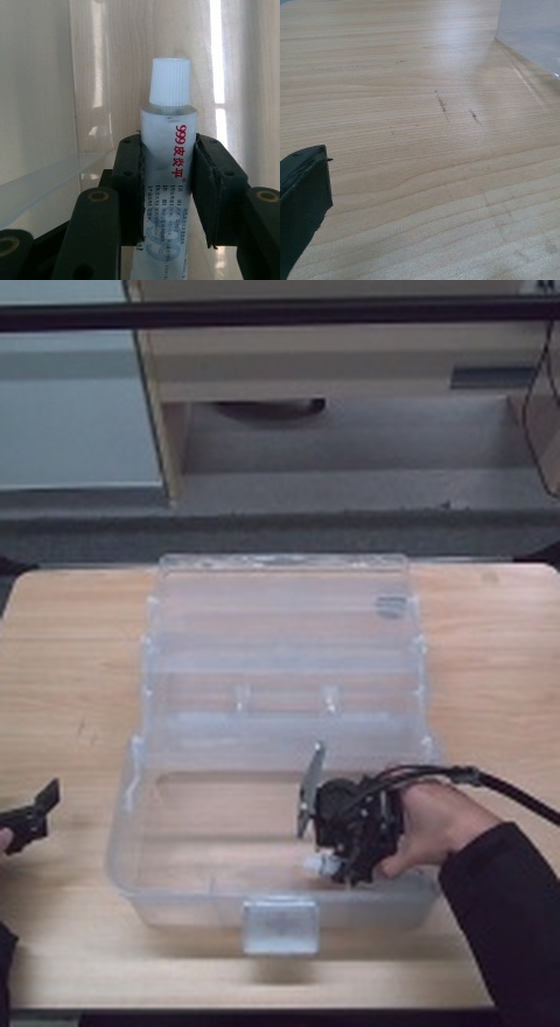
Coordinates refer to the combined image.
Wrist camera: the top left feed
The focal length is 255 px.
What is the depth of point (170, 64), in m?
0.085
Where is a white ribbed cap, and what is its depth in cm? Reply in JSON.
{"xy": [169, 82], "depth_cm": 8.7}
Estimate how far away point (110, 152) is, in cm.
13.6
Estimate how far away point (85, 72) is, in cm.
13.3
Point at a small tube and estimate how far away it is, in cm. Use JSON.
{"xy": [168, 145], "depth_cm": 9.0}
